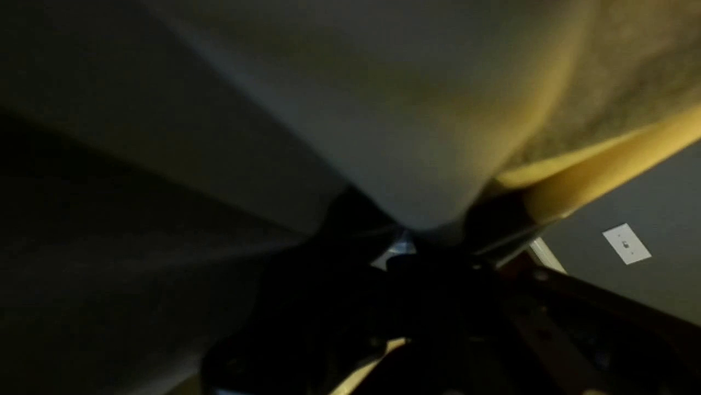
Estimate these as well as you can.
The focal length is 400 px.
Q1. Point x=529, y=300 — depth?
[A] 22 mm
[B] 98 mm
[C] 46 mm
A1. [B]

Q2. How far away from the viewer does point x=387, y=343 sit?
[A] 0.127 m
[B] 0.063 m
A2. [A]

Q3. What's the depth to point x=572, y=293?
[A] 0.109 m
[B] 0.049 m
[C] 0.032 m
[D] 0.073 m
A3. [A]

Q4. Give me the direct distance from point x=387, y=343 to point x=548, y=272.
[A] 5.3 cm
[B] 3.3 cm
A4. [A]

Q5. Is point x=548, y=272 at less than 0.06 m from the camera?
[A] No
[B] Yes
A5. [A]

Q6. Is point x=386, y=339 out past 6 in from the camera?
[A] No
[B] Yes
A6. [A]

